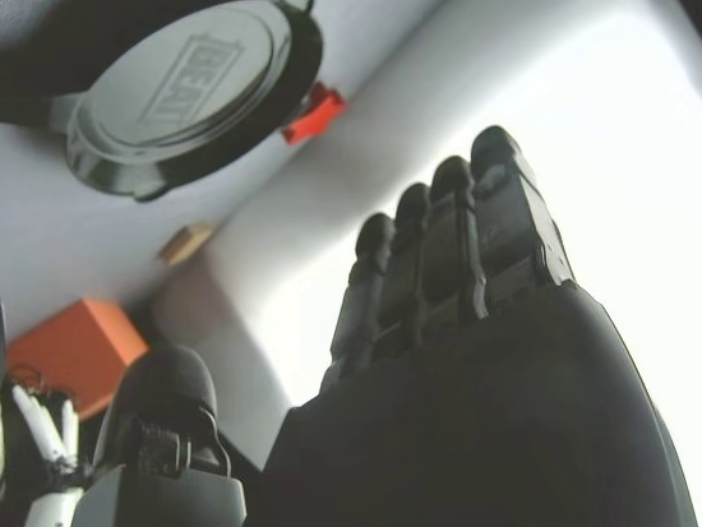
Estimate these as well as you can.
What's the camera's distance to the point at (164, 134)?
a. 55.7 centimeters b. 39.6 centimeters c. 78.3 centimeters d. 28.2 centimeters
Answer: d
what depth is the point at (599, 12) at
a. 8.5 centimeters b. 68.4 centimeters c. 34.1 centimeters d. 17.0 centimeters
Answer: c
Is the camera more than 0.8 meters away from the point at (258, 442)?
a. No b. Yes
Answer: a
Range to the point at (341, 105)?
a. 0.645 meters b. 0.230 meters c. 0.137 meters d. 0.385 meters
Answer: d
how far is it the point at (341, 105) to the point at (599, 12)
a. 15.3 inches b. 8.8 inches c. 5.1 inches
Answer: b
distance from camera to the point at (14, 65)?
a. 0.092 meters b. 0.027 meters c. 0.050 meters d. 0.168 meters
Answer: d
